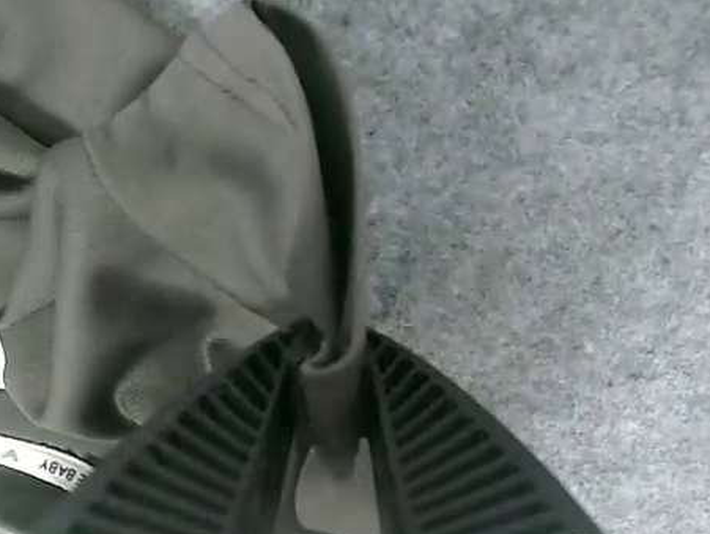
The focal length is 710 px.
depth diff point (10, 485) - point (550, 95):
3.1 cm
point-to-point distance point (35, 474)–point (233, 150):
12.4 cm
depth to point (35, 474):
22.4 cm
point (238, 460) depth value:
9.9 cm
